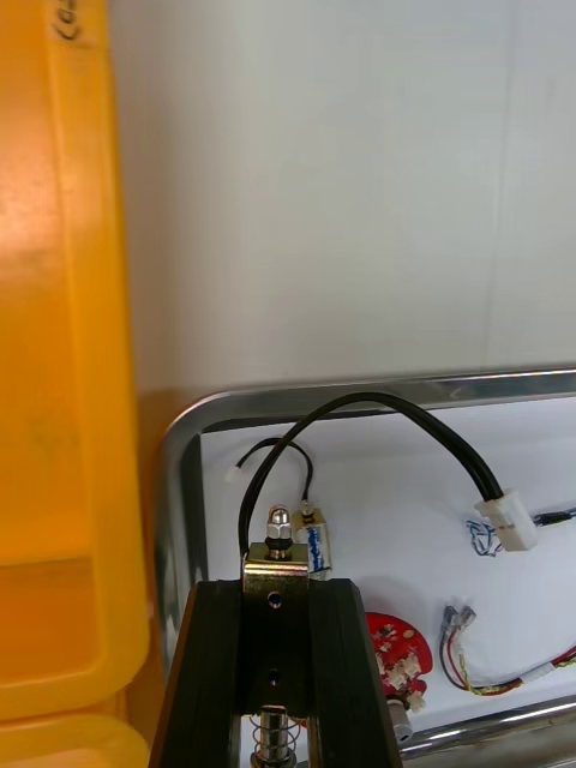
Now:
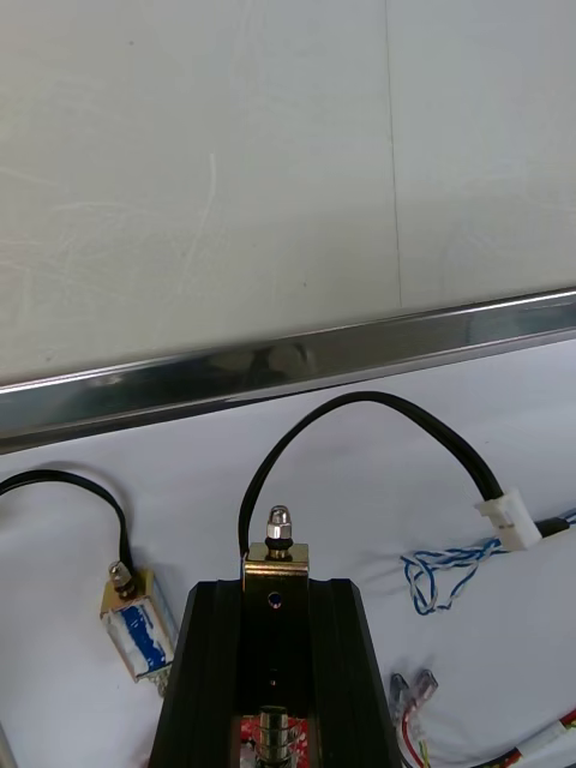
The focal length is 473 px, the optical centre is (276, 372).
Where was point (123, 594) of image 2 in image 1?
[305, 519]
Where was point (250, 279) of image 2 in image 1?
[401, 339]
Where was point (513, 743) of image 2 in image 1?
[518, 673]
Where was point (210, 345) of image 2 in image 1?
[373, 375]
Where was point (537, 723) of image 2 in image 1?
[536, 660]
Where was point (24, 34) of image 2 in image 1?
[309, 199]
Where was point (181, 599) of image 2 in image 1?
[330, 532]
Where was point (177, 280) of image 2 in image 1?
[361, 336]
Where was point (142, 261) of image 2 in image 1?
[345, 323]
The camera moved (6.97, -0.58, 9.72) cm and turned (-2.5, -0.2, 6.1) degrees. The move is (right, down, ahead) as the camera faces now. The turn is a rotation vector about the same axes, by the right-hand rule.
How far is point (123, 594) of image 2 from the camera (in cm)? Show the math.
Same point in image 1: (305, 519)
Lens distortion: small
With the camera's turn undone = (305, 519) rotated by (2.5, 0.2, -6.1) degrees = (320, 493)
Parallax in x = 320 - 123 = 197 px
Pixels from centre = 320 - 276 = 44 px
Depth = (focal length * move right - pixels from centre * move ahead) / parallax = (473 * 6.97 - 44 * 9.72) / 197 = (3296.81 - 427.68) / 197 = 2869.13 / 197 = 14.6 cm
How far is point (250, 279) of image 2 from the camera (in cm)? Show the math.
Same point in image 1: (401, 339)
Lens distortion: small
With the camera's turn undone = (401, 339) rotated by (2.5, 0.2, -6.1) degrees = (398, 305)
Parallax in x = 398 - 250 = 148 px
Pixels from centre = 398 - 276 = 122 px
Depth = (focal length * move right - pixels from centre * move ahead) / parallax = (473 * 6.97 - 122 * 9.72) / 148 = (3296.81 - 1185.84) / 148 = 2110.97 / 148 = 14.3 cm
